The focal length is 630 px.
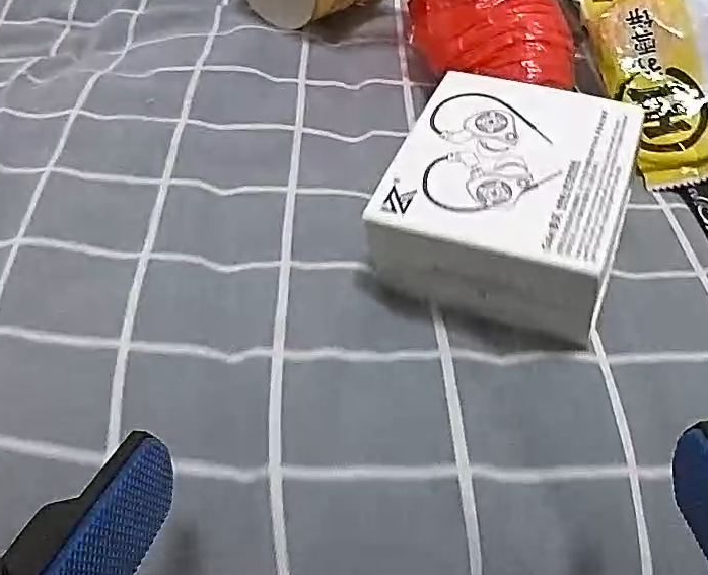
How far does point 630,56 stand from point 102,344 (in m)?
0.237

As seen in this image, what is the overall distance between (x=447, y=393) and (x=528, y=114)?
0.090 meters

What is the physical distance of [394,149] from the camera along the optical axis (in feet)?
0.807

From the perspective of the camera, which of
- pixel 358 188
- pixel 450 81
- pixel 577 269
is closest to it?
pixel 577 269

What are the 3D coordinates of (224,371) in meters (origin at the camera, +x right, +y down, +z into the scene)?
(-0.037, 0.024, 0.176)

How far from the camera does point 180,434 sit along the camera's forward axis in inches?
6.39

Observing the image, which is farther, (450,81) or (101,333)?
(450,81)

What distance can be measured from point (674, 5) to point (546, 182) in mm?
146

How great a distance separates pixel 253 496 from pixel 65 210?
126 mm

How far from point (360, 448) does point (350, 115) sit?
0.496ft

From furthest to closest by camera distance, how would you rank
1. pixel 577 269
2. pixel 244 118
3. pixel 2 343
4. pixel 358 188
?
pixel 244 118, pixel 358 188, pixel 2 343, pixel 577 269

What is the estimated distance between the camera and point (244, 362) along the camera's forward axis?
7.01 inches

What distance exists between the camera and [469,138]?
18.4 centimetres

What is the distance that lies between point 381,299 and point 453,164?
0.047m

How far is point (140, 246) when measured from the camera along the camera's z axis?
203 millimetres

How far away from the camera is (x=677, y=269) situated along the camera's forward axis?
7.90 inches

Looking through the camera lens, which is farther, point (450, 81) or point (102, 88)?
point (102, 88)

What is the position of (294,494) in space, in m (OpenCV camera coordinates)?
(-0.016, 0.053, 0.154)

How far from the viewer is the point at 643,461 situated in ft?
0.511

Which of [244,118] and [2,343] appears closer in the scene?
[2,343]

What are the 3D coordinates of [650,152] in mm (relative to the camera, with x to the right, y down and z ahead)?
(122, -56, 233)

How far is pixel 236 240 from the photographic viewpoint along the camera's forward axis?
209 mm

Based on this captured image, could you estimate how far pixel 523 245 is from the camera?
6.23 inches
